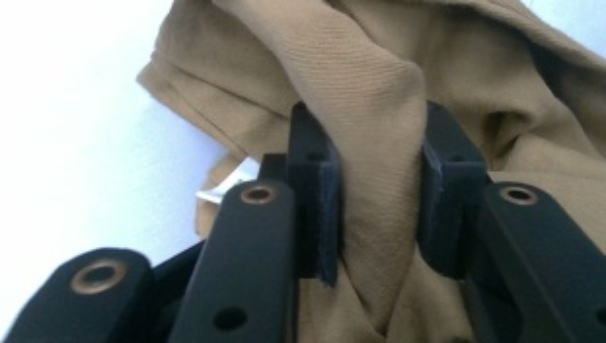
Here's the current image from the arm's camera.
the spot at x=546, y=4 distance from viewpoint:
20.4 cm
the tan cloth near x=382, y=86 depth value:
8.8 cm
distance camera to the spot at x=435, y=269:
9.0 cm
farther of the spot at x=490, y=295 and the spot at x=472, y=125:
The spot at x=472, y=125
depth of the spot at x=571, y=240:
6.5 cm
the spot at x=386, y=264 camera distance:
9.3 cm
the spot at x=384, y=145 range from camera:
9.0 cm
